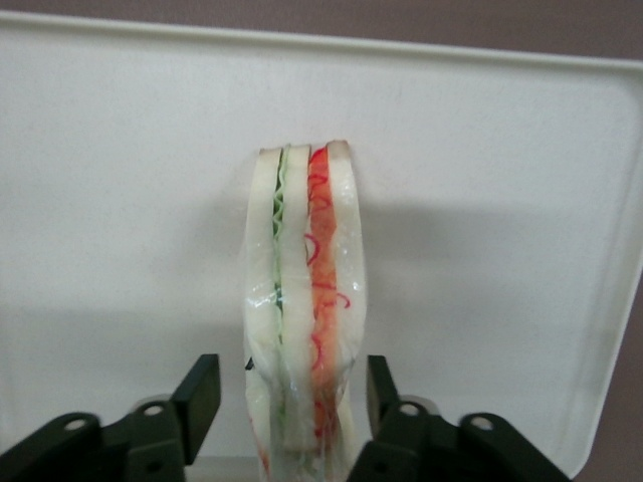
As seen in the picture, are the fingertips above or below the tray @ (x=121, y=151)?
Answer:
Below
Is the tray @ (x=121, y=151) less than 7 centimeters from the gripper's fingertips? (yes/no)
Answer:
No
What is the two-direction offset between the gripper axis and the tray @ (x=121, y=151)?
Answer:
Left: 0.091 meters / up: 0.094 meters
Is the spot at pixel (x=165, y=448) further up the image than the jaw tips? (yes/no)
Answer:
No
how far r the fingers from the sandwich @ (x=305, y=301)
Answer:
Roughly 0.037 meters
